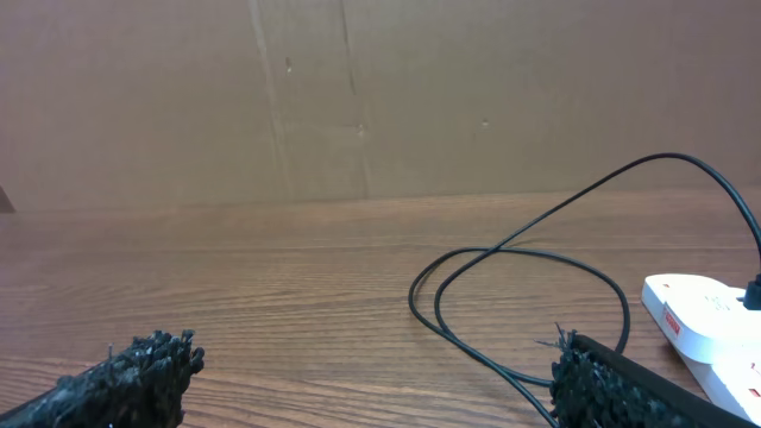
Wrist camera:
How far back from the lens is the white adapter near (x=709, y=326)?
=> The z-distance from the camera to the white adapter near (x=709, y=326) is 251 mm.
In the left-right direction, how far is the white adapter near (x=709, y=326) from the fingers?
=> The lateral shift required before the jaws line up with the white adapter near (x=709, y=326) is 217 mm right.
